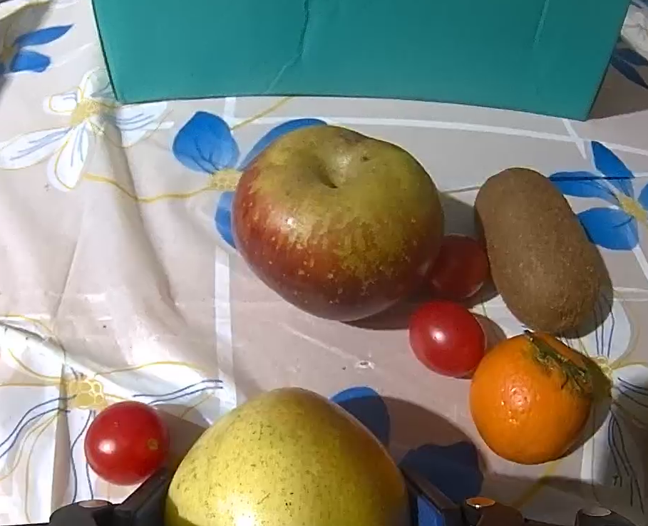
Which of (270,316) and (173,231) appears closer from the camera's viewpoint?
(270,316)

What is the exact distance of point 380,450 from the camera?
118 millimetres

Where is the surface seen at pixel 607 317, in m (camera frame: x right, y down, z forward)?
(0.122, 0.019, 0.206)

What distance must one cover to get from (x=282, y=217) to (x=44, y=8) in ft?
1.281

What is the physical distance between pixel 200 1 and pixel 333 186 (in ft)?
0.458

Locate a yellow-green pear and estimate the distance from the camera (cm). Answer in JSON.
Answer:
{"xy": [286, 499], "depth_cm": 9.8}

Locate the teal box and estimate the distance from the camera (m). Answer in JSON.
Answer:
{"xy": [353, 14], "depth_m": 0.251}

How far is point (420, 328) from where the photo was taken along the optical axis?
176 mm

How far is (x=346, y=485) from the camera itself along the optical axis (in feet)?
0.336

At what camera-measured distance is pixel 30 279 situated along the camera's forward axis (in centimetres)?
20.0

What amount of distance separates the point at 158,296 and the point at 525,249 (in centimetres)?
13.7

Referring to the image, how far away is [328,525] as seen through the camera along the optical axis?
0.317 ft

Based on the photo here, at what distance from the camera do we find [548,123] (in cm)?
29.2

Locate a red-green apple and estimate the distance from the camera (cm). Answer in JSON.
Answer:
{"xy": [336, 221], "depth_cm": 15.2}

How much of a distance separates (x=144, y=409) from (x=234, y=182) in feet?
0.397

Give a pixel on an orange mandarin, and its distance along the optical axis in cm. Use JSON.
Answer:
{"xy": [529, 398], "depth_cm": 14.5}

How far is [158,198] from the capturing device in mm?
232

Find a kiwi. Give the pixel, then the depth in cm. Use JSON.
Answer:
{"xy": [539, 250], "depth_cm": 18.3}

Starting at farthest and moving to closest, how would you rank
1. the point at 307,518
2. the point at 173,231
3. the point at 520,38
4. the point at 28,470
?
the point at 520,38 > the point at 173,231 > the point at 28,470 > the point at 307,518

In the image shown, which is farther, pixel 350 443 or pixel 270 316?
pixel 270 316

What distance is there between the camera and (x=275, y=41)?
0.259m

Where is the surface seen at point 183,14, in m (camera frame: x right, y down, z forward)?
(-0.067, -0.127, 0.241)
